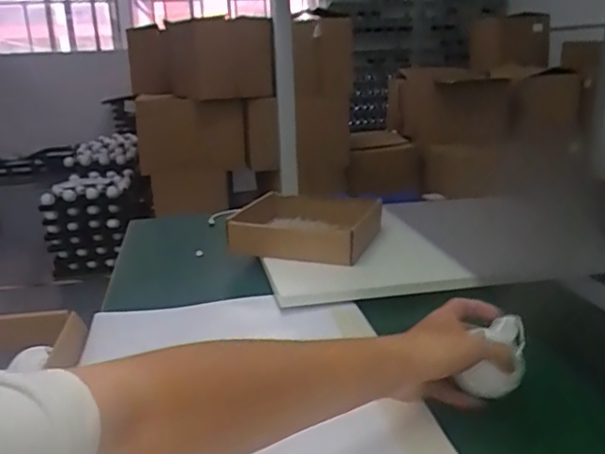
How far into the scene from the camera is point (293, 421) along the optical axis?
15.89 inches

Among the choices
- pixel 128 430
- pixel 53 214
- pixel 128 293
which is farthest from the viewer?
pixel 53 214

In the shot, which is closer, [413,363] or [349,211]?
[413,363]

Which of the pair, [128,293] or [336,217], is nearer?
[336,217]

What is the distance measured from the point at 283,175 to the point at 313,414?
0.727 meters

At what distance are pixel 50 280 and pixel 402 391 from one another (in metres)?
2.596

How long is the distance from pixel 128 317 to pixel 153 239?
0.409m

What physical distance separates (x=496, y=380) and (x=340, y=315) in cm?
27.4

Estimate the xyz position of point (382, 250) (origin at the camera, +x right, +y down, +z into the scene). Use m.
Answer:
(0.123, 0.037, 0.886)

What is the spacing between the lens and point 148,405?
0.342 m

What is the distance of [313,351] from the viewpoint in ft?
1.367

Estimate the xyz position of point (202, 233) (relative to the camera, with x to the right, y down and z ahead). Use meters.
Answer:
(-0.199, 0.012, 1.136)

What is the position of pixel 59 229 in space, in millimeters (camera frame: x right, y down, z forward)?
(-1156, 11, 2724)

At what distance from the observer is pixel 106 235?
2.738 metres

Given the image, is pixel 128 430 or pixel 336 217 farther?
pixel 336 217

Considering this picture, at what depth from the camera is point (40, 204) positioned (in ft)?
8.867

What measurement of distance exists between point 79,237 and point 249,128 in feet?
3.212

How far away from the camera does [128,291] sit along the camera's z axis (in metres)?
1.151

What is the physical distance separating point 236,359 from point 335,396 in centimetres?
8.7

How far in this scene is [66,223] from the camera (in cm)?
265.7

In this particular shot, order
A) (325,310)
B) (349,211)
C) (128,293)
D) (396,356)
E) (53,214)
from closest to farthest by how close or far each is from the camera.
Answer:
(396,356) < (325,310) < (349,211) < (128,293) < (53,214)

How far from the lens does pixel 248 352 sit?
1.266ft

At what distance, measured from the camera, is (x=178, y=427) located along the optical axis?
1.158 feet
